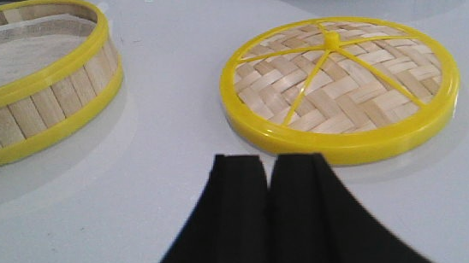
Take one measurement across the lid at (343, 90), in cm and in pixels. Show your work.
Physical span: about 20.7 cm
Endpoints: (221, 90), (457, 90)
Span in pixels = 457 - 221 = 236 px
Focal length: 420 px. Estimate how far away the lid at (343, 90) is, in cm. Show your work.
Depth = focal length * physical span / span in pixels = 420 * 20.7 / 236 = 36.8 cm
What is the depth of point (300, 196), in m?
0.093
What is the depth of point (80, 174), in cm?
34.9
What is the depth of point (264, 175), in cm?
10.2
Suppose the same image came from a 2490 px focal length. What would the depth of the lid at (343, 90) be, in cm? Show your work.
Depth = focal length * physical span / span in pixels = 2490 * 20.7 / 236 = 218.4 cm
